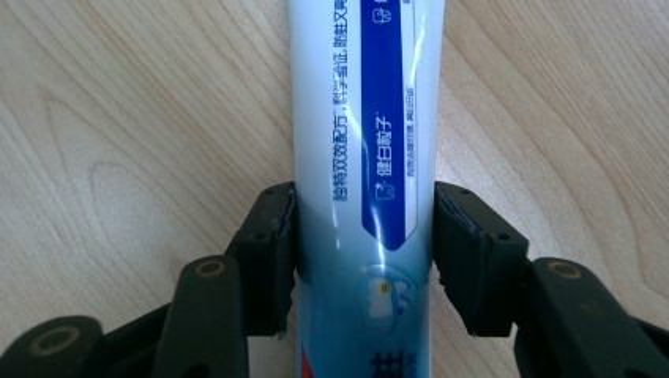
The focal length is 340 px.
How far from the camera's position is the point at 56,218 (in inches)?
4.61

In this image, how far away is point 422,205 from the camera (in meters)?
0.082

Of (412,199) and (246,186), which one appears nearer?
(412,199)

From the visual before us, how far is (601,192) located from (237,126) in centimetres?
12.7

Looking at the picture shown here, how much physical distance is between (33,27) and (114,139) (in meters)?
0.048

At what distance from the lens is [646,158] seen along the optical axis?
11.7 centimetres

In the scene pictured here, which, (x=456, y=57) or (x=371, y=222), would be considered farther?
(x=456, y=57)

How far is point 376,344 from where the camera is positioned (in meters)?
0.078

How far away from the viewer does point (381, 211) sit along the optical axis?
7.8 centimetres

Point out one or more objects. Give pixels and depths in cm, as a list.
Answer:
- tube (366, 118): 7.8 cm

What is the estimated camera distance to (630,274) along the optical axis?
4.59 inches

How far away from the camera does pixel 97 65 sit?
11.8 centimetres

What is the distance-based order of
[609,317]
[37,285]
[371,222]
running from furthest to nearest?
1. [37,285]
2. [371,222]
3. [609,317]

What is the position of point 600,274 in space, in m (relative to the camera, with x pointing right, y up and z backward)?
(0.091, -0.030, -0.117)

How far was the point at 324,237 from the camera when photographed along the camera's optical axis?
0.264 ft

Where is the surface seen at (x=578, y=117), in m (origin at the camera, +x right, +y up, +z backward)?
(0.084, 0.025, -0.117)

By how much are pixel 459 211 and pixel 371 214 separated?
0.067 feet

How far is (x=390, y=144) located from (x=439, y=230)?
0.026m
